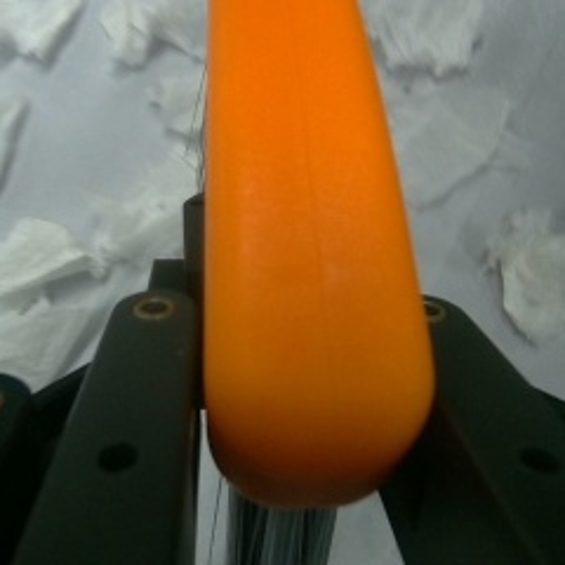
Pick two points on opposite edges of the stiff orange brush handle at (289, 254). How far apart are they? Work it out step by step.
True size ≈ 2.8 cm
Endpoints: (205, 254), (410, 254)
Size in the image = 410 − 205 = 205 px
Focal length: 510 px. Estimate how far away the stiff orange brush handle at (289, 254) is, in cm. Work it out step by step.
Distance = focal length × true size ÷ size in the image = 510 × 2.8 ÷ 205 = 7.0 cm
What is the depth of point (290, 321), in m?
0.065
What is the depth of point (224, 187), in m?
0.073
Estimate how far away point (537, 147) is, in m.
0.200
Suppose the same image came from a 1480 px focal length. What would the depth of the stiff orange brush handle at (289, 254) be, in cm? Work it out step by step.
Distance = focal length × true size ÷ size in the image = 1480 × 2.8 ÷ 205 = 20.2 cm
